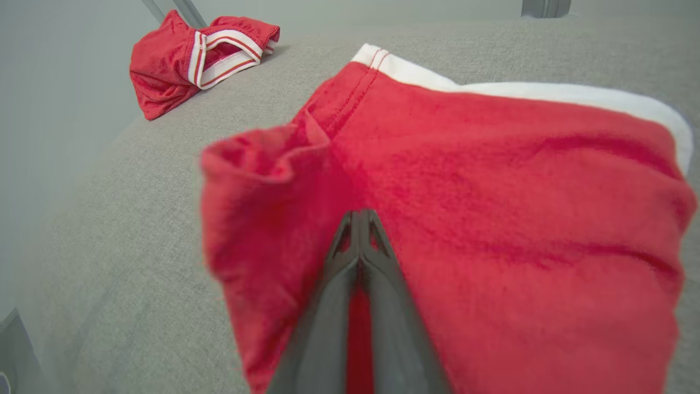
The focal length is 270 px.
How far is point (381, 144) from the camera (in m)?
0.126
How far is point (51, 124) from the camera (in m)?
0.681
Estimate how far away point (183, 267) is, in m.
0.186
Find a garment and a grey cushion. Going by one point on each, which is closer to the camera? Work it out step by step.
Garment: at (186, 58), depth ≈ 32.4 cm
Grey cushion: at (122, 310), depth ≈ 18.9 cm
Comparison: 18.9 < 32.4
Closer: grey cushion
